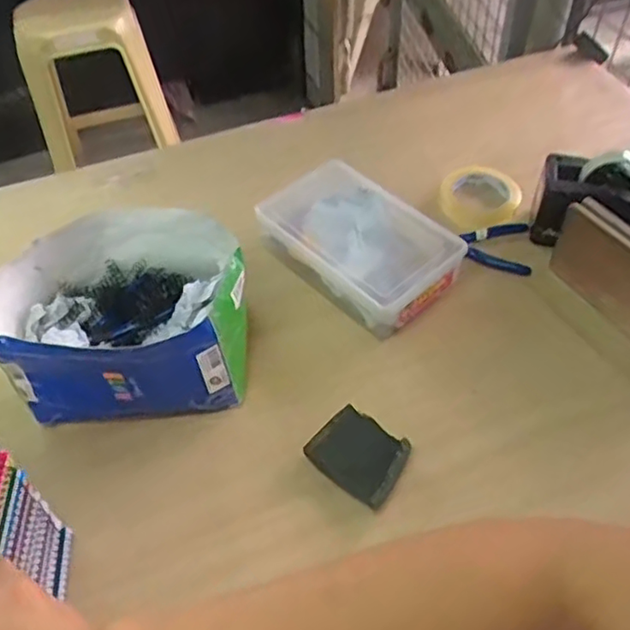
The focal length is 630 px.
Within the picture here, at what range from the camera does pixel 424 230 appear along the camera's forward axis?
812mm

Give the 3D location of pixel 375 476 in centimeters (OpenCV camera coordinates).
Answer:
(6.0, 16.2, 63.3)

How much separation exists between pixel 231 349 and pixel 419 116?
2.832 ft

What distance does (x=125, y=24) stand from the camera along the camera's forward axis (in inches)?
80.18

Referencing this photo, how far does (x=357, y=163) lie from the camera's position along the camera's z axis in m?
1.585

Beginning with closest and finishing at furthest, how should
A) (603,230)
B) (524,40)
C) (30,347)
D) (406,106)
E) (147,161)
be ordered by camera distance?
(30,347), (603,230), (147,161), (524,40), (406,106)

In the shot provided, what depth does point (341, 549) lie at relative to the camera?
61.2 cm

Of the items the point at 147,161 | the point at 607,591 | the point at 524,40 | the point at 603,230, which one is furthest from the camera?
the point at 524,40

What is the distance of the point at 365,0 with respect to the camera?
103.37 inches

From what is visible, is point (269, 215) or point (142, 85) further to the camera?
point (142, 85)

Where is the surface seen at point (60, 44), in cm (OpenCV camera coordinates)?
(-81.3, -86.2, 201.7)

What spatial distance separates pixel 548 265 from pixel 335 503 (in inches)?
16.95

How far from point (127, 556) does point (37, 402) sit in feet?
0.626

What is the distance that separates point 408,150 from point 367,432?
2.990 ft

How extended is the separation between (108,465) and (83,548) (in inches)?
4.15

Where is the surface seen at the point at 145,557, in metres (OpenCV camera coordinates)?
(-0.169, 0.243, 0.632)

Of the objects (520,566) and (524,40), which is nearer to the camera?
(520,566)

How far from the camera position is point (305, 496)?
648 millimetres

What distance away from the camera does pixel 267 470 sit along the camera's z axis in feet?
2.219

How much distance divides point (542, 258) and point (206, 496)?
52.8 cm

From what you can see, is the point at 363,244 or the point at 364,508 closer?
the point at 364,508

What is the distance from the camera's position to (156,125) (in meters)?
2.289

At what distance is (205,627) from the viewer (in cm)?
28.5
